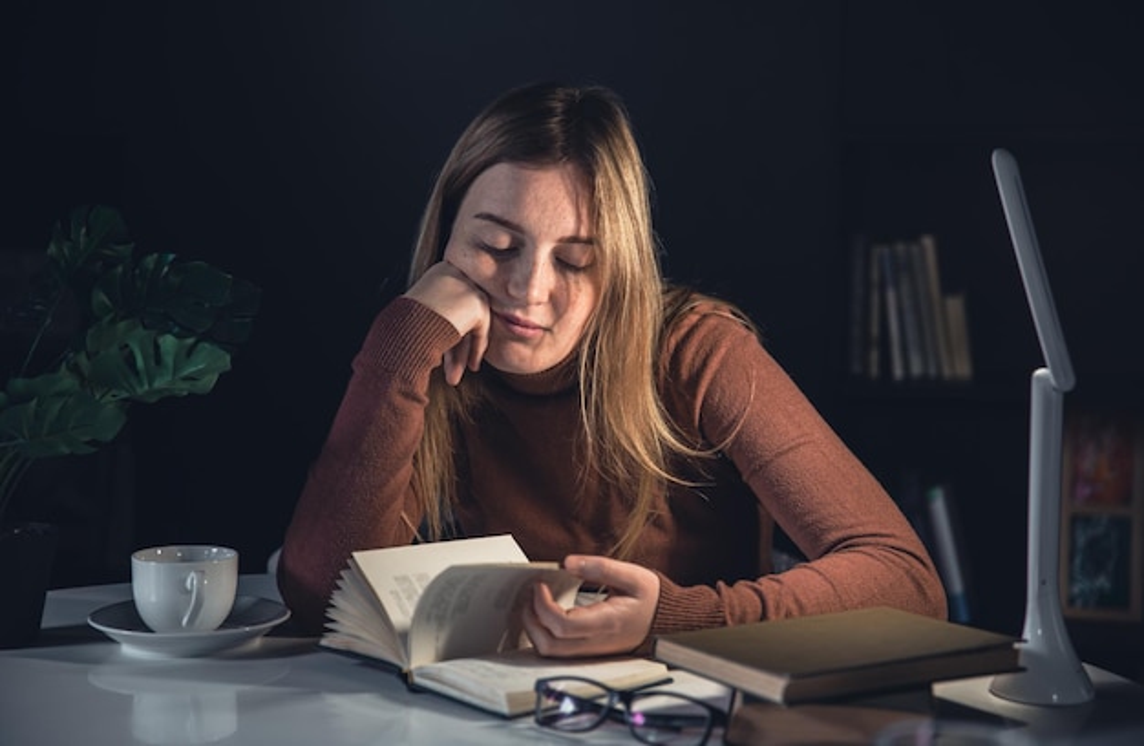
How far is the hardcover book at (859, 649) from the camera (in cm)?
114.2
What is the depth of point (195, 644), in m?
1.440
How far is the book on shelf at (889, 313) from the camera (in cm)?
293.0
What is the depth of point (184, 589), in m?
1.434
